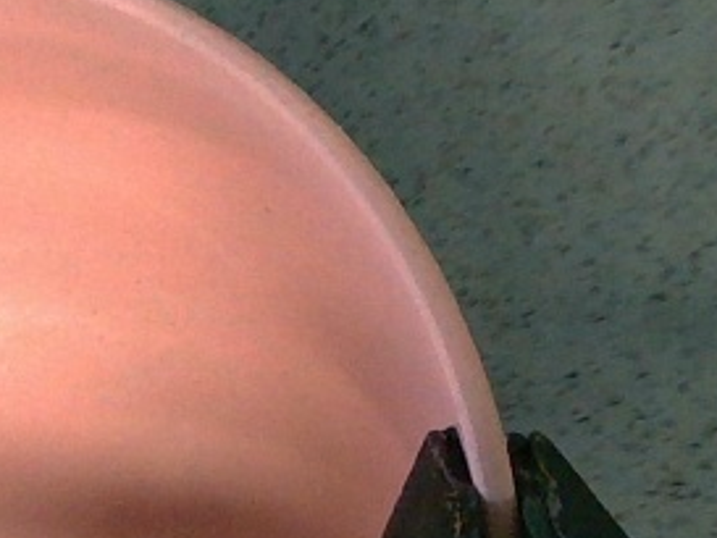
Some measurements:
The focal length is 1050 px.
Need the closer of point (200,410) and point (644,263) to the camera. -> point (200,410)
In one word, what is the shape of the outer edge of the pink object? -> Curved
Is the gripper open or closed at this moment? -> The gripper is closed on the rim of the pink object.
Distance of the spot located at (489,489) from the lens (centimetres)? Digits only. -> 8.9
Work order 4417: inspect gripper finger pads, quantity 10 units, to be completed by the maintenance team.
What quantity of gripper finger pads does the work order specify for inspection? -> The work order specifies 10 units.
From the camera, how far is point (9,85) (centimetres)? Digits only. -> 12.7
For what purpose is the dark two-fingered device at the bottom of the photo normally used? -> Gripping and holding objects
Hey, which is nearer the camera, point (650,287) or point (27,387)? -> point (27,387)
